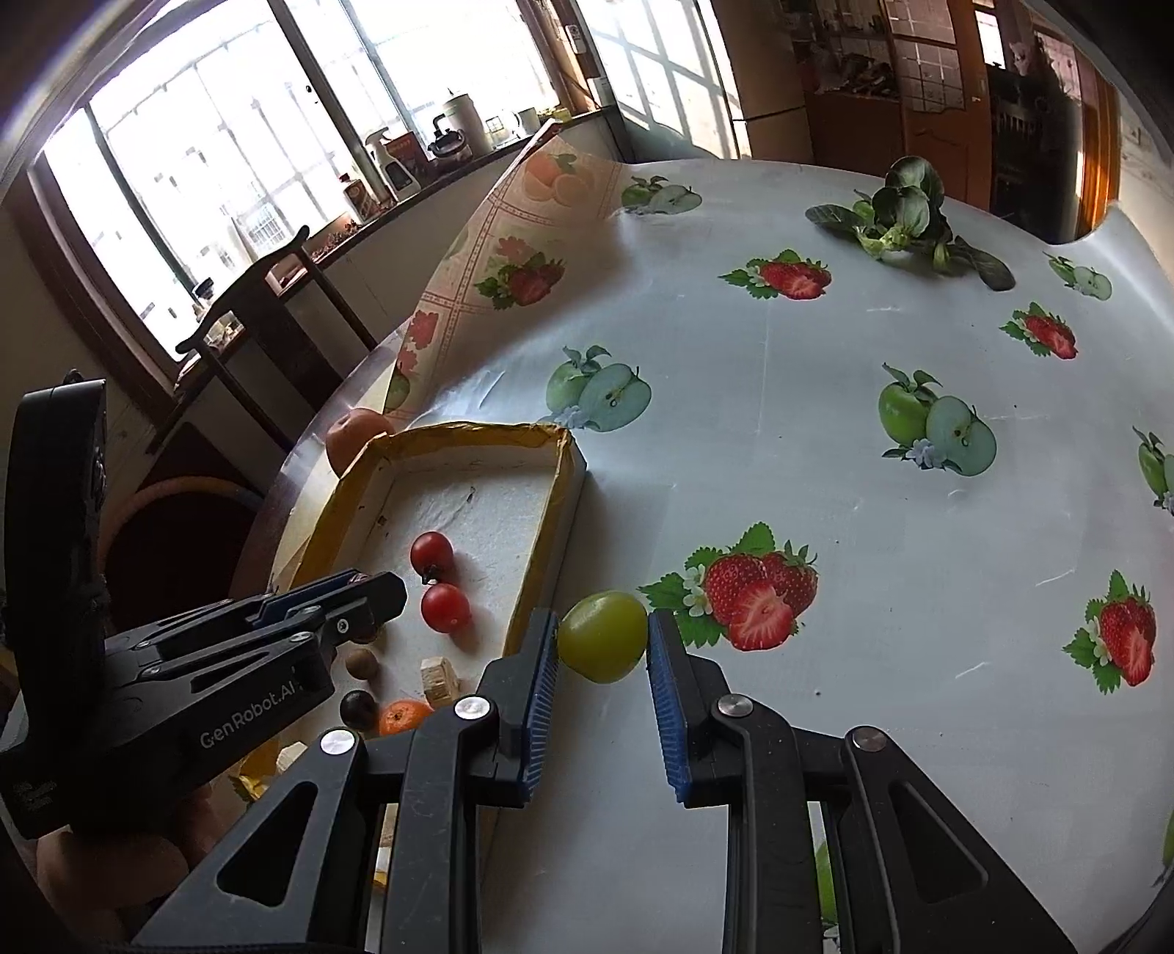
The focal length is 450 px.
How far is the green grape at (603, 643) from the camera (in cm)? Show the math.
True size ≈ 2.6 cm
Edges: (603, 591), (603, 683)
Size in pixels = 683 − 591 = 92 px
Distance from the camera = focal length × true size / size in pixels = 450 × 2.6 / 92 = 12.7 cm
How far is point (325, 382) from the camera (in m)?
1.023
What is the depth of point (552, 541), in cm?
25.1
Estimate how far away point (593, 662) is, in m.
0.117
